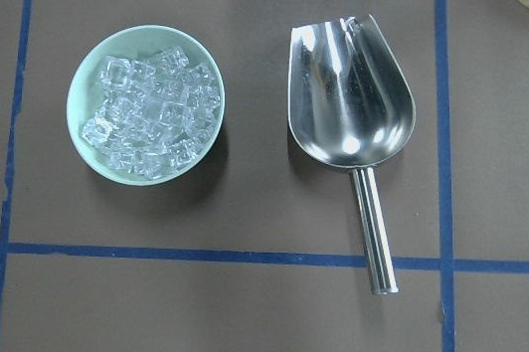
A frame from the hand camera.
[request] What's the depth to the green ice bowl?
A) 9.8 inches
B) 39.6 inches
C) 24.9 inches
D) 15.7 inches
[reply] D
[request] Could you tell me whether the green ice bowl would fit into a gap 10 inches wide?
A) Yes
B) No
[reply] A
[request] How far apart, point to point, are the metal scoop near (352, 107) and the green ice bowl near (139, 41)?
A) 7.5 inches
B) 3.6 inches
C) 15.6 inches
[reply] A
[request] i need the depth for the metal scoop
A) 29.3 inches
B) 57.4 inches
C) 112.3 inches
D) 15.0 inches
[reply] D
